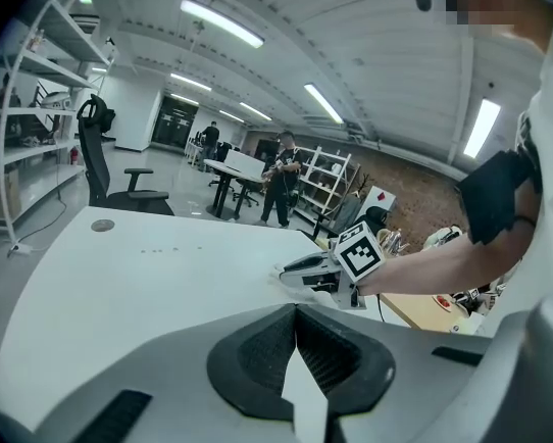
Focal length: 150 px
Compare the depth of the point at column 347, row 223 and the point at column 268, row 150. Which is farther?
point at column 268, row 150
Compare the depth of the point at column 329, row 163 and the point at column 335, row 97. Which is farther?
point at column 329, row 163
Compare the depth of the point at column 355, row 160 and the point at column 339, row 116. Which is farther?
point at column 355, row 160
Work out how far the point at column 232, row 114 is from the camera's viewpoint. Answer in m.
5.17
